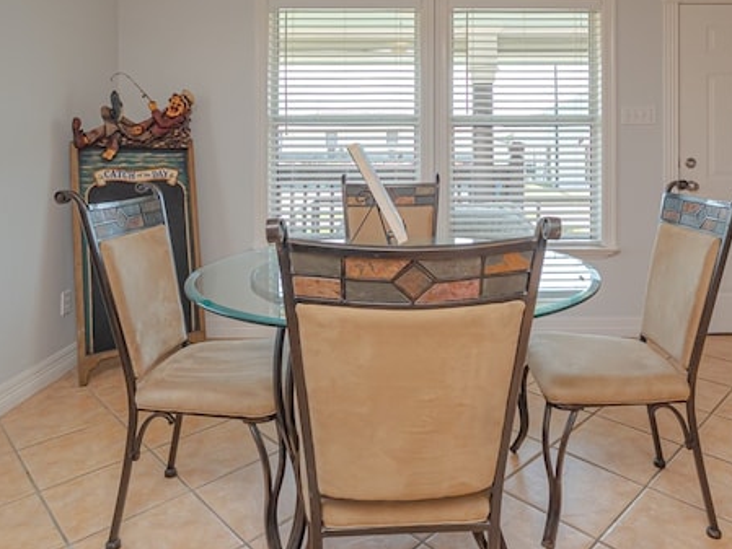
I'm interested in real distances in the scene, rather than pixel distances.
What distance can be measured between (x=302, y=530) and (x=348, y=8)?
287cm

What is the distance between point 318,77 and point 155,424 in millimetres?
2176

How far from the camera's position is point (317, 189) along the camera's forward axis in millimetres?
3202

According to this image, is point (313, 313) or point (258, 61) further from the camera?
point (258, 61)

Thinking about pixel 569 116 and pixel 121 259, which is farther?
pixel 569 116

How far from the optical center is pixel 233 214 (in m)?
3.21

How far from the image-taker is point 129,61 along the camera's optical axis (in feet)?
10.1

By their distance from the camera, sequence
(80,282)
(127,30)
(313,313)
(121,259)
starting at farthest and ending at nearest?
1. (127,30)
2. (80,282)
3. (121,259)
4. (313,313)

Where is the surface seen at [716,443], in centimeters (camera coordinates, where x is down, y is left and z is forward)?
(65, -134, 201)

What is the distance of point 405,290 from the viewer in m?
0.87

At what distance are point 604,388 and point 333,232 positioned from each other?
6.70 ft

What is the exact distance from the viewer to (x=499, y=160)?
3221mm

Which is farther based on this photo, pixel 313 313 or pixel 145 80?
pixel 145 80

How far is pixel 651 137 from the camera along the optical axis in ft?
10.5

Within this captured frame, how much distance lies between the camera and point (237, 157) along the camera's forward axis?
3.16 m

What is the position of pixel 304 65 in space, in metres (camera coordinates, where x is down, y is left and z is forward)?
(-1.31, 0.39, 3.12)

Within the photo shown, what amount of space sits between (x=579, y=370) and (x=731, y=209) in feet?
2.00

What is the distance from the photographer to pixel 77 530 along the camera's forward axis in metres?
1.53

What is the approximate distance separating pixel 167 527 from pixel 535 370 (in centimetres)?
120

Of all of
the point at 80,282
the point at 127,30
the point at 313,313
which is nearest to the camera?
the point at 313,313

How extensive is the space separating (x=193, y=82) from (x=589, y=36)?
2.49 metres

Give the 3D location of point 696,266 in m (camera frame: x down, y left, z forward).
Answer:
(-0.03, -0.96, 1.49)

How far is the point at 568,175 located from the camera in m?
3.23
